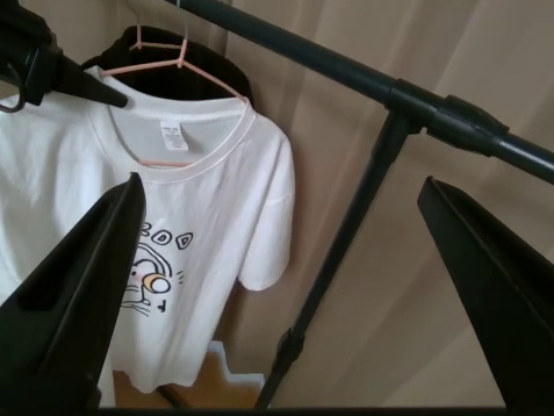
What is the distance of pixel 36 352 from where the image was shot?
0.07m

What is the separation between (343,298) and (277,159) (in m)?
0.42

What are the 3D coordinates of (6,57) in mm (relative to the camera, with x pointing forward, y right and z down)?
(336, -256, -143)

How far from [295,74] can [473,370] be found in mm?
653

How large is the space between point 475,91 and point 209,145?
385 mm

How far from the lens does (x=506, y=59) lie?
504 millimetres

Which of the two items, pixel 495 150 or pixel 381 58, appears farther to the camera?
pixel 381 58

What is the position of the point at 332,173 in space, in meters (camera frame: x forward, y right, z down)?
(0.744, 0.109, -0.067)

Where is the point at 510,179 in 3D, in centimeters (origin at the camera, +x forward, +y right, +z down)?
(55.5, 33.7, -4.1)

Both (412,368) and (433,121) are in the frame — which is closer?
(433,121)

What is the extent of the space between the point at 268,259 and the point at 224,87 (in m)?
0.31

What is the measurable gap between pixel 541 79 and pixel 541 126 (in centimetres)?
6.0

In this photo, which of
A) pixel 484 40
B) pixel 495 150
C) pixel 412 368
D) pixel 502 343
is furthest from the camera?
pixel 412 368

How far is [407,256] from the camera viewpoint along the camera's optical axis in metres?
0.72

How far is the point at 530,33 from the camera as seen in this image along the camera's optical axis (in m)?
0.48

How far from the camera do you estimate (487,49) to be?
0.51 metres

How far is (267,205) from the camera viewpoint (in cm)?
63.4

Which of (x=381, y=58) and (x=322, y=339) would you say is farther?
(x=322, y=339)

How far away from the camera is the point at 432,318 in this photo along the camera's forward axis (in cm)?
73.9

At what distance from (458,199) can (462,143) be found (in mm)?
192

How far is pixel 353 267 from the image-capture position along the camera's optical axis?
2.653 ft

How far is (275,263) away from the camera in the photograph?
2.281ft

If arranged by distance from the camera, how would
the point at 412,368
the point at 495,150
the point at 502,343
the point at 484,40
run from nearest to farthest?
1. the point at 502,343
2. the point at 495,150
3. the point at 484,40
4. the point at 412,368
